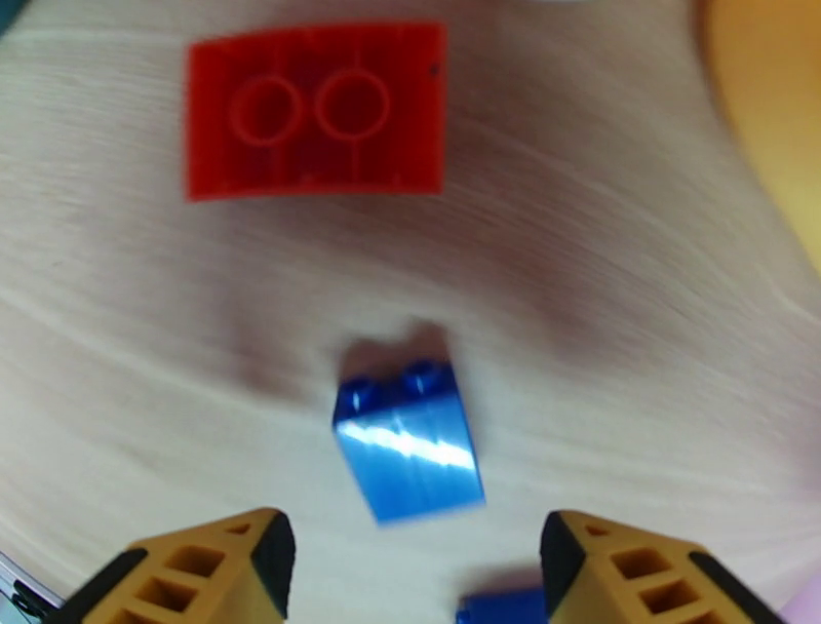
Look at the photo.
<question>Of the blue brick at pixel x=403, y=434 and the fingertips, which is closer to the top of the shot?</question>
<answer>the blue brick at pixel x=403, y=434</answer>
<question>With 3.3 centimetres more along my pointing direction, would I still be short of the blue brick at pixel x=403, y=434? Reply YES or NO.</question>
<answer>NO</answer>
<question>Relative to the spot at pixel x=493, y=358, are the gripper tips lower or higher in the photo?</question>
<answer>lower</answer>
